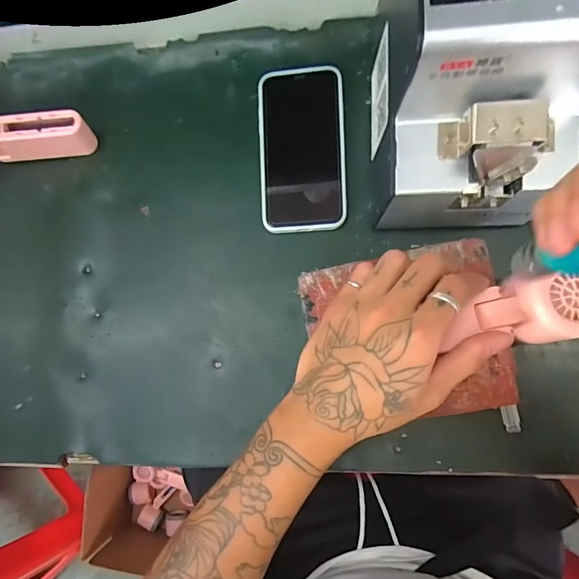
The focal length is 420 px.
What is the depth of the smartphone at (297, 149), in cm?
37.8
